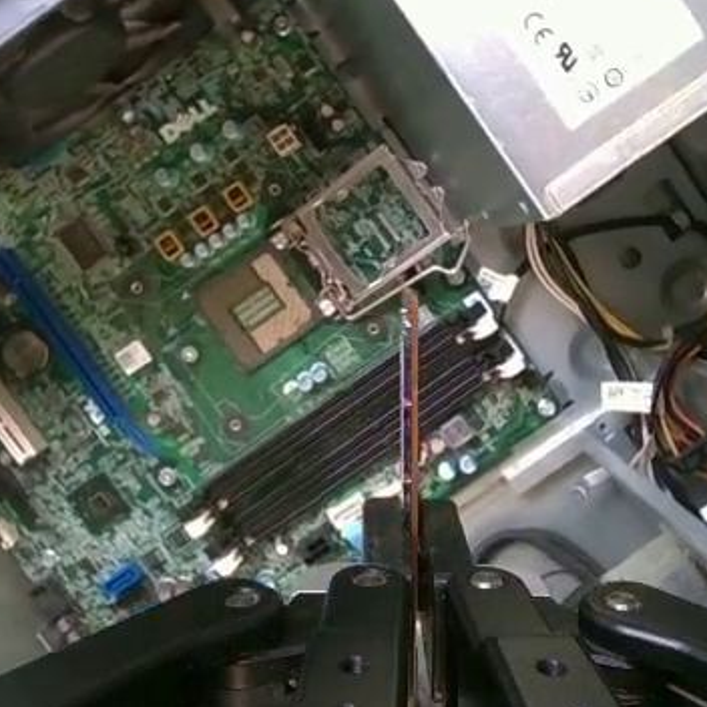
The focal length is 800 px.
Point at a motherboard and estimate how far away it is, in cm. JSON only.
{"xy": [133, 330], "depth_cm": 35.3}
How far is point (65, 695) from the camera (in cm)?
8.6
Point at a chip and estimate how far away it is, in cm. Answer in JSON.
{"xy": [254, 304], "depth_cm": 35.2}
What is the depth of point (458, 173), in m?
0.276
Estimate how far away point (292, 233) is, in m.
0.345
